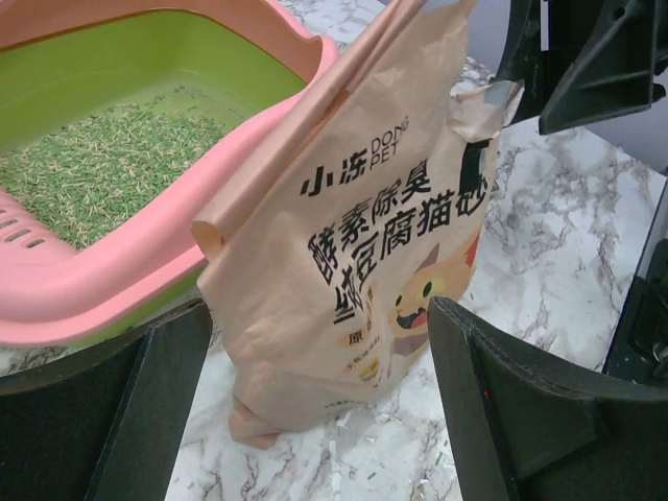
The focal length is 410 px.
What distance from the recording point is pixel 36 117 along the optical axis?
402mm

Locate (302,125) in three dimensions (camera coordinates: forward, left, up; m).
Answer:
(0.133, 0.012, 0.042)

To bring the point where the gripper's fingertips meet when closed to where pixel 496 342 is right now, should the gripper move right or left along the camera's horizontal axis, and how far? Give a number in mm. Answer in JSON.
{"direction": "right", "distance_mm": 45}

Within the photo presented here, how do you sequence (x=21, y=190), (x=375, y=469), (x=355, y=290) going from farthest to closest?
1. (x=21, y=190)
2. (x=375, y=469)
3. (x=355, y=290)

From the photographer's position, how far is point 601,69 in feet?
0.845

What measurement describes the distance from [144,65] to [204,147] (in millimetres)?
127

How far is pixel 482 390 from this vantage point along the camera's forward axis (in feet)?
0.314

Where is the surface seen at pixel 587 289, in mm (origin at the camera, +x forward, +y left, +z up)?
(466, -286, -39)

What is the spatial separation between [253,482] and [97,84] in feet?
1.391

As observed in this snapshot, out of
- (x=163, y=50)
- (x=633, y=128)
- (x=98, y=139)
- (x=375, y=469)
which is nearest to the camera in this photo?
(x=375, y=469)

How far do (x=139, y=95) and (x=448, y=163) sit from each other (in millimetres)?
403

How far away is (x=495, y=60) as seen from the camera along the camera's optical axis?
0.701m

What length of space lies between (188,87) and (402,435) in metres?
0.455

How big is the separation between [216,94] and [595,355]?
51.7 centimetres

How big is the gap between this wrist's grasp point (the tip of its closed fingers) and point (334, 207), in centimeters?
4.4

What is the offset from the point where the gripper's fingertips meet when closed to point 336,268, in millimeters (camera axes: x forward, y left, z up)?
(33, -7, 13)

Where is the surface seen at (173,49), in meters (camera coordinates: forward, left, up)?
(0.473, 0.191, 0.241)

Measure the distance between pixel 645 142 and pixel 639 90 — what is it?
1.636 feet

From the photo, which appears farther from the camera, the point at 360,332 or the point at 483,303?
the point at 483,303

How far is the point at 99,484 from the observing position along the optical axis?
0.080 metres

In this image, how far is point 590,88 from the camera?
26.1 cm

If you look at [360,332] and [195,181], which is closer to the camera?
[360,332]

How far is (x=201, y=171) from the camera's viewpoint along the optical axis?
267 mm

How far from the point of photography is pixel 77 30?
1.287 feet

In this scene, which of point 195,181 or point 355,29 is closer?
point 195,181

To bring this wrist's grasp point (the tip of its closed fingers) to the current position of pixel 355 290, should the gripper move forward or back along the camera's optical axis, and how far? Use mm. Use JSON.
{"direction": "forward", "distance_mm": 49}

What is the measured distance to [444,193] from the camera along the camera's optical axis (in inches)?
9.23
